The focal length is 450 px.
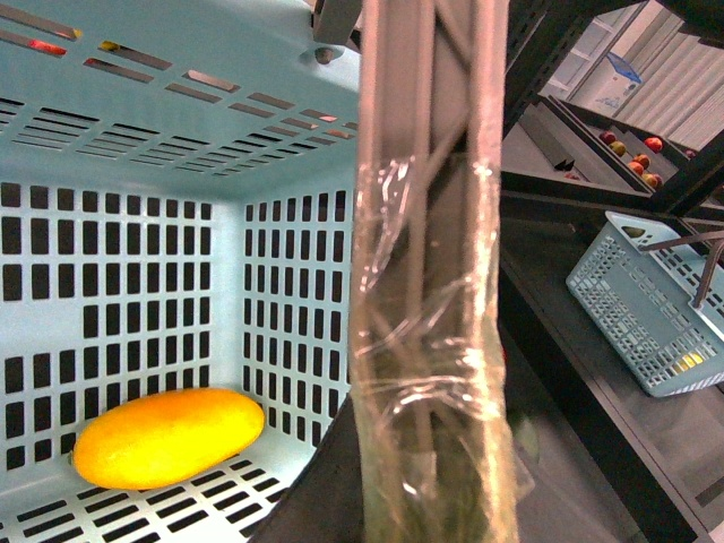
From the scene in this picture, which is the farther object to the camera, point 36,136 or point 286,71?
point 36,136

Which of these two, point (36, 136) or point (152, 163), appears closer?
point (36, 136)

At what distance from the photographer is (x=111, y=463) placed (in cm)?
28.3

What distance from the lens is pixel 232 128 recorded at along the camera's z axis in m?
0.225

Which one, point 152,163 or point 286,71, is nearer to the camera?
point 286,71

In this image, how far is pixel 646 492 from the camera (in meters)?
0.681

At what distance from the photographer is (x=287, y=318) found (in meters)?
0.342

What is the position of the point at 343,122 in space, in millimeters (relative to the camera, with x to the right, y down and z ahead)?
(-9, -76, 222)

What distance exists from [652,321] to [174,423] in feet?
3.158

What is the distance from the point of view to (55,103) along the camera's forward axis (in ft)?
0.616

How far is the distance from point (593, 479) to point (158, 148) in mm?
783

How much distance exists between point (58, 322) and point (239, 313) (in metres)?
0.128

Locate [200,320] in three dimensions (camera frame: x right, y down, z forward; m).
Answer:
(-0.128, 0.034, 0.360)

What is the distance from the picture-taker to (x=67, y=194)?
0.284 m

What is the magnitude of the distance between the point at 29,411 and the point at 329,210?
0.230 meters

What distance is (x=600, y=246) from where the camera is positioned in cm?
103.3

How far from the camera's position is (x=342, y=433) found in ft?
0.270
